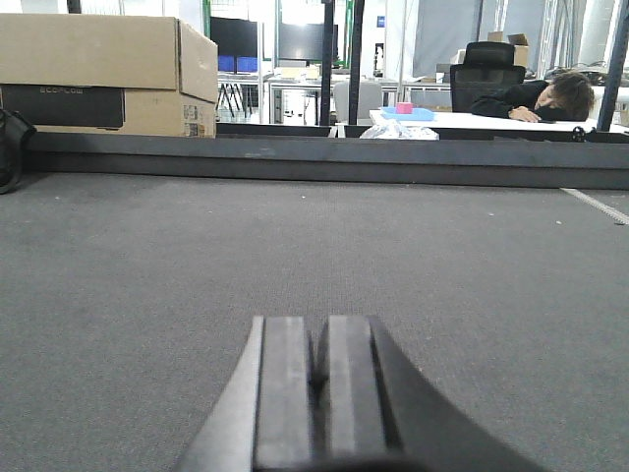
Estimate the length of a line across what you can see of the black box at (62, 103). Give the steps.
Physical size ≈ 7.3 cm
Edge pixels: (61, 125), (63, 85)
Size in pixels = √((63 - 61)² + (125 - 85)²) = 40 px
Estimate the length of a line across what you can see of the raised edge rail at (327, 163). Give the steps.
Physical size ≈ 7.9 cm
Edge pixels: (327, 180), (328, 138)
Size in pixels = √((328 - 327)² + (180 - 138)²) = 42 px
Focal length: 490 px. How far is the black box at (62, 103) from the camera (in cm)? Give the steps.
Depth = focal length · physical size / size in pixels = 490 · 7.3 / 40 = 89.4 cm
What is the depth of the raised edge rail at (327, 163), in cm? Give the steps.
Depth = focal length · physical size / size in pixels = 490 · 7.9 / 42 = 92.2 cm
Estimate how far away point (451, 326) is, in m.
0.44
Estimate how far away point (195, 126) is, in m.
0.99
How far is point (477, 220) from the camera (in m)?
0.72
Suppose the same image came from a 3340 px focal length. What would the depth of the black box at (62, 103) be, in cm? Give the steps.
Depth = focal length · physical size / size in pixels = 3340 · 7.3 / 40 = 609.5 cm
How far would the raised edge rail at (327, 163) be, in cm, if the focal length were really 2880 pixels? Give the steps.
Depth = focal length · physical size / size in pixels = 2880 · 7.9 / 42 = 541.7 cm
